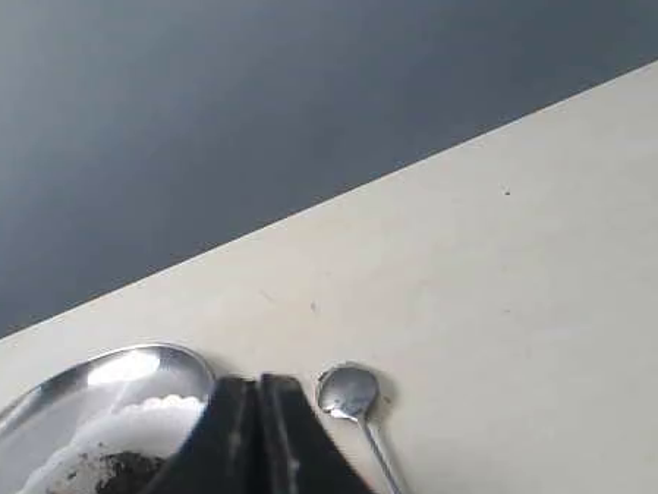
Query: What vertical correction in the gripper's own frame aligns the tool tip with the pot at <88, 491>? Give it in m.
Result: The gripper should go 0.183 metres down.
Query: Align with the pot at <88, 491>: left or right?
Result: left
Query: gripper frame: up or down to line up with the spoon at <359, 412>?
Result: Move down.
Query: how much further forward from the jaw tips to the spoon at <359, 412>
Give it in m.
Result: That'd be 0.258 metres.
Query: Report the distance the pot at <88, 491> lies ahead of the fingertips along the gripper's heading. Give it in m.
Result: 0.205 metres ahead.
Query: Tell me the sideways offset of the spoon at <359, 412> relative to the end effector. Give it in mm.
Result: I'd say 61 millimetres to the right.
